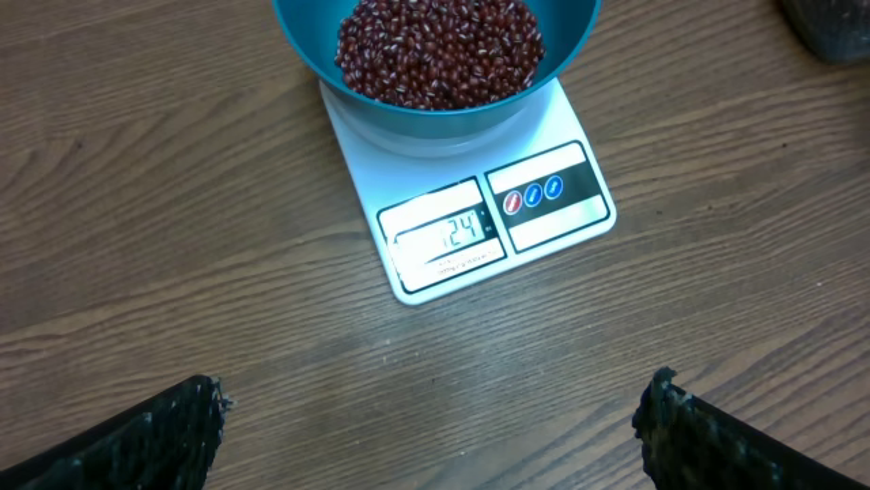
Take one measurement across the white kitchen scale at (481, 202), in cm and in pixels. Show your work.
Physical size ≈ 15.1 cm
Edge pixels: (360, 198), (576, 118)
Size in pixels = √((576 − 360)² + (198 − 118)²) = 230 px
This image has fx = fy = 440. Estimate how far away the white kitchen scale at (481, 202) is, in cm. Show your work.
Depth = focal length × physical size / size in pixels = 440 × 15.1 / 230 = 28.9 cm
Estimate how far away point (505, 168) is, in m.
0.28
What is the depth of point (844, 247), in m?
0.30
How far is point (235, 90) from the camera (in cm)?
31.8
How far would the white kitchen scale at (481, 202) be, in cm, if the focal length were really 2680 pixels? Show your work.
Depth = focal length × physical size / size in pixels = 2680 × 15.1 / 230 = 175.9 cm
